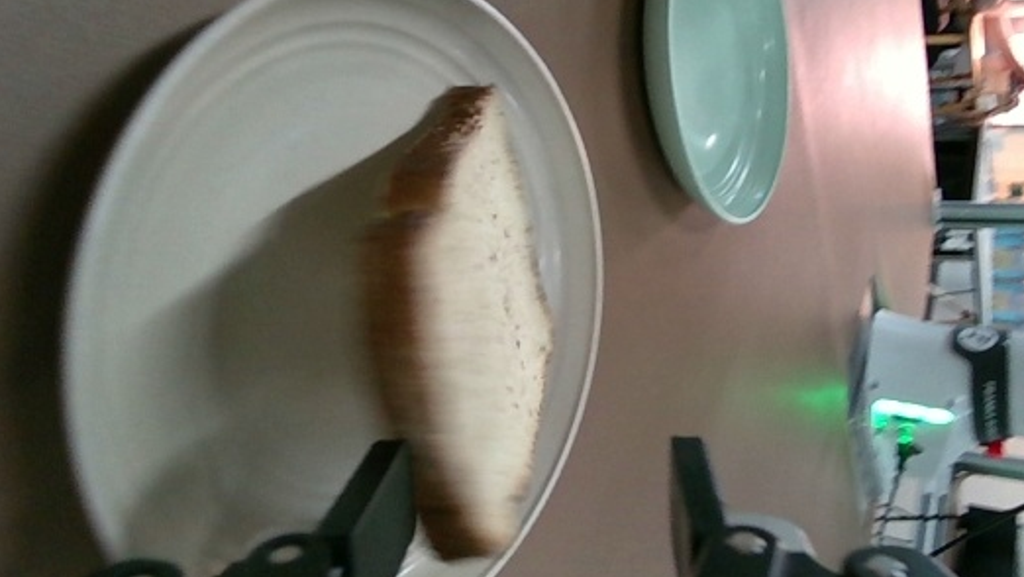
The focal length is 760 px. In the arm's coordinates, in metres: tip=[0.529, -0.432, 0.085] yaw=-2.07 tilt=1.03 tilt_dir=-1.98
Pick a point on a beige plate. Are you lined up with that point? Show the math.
Beige plate: at (214, 144)
Going straight down, the gripper lands at: (508, 468)
Error right in the image: about -0.019 m
Error up in the image: about 0.075 m
Image right, in the arm's axes = (cos(yaw), sin(yaw)) = (cos(-2.07), sin(-2.07)) = (-0.479, -0.878)
Image up, in the arm's axes = (-sin(yaw), cos(yaw)) = (0.878, -0.479)
Move = error right * image right + error up * image up = -0.019 * (-0.479, -0.878) + 0.075 * (0.878, -0.479) = (0.075, -0.019) m
Goal = tip + move = (0.529, -0.432) + (0.075, -0.019) = (0.604, -0.451) m
Distance to move = sqrt(0.075^2 + (-0.019)^2) = 0.077 m
Lined up (within 0.02 m)? 0.077 >= 0.02, so no
